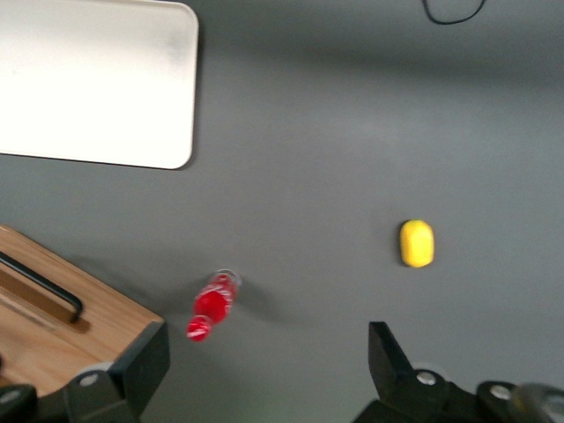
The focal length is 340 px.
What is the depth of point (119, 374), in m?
0.105
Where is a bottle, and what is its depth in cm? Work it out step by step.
Position in the image: (214, 300)
Endpoints: (196, 297), (228, 313)
Apparent size = sqrt((228 - 196)^2 + (313 - 297)^2) = 36 px
Physical size ≈ 5.4 cm
Depth = focal length * physical size / apparent size = 340 * 5.4 / 36 = 51.0 cm
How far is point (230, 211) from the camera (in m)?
0.600
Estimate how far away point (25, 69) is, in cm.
56.7
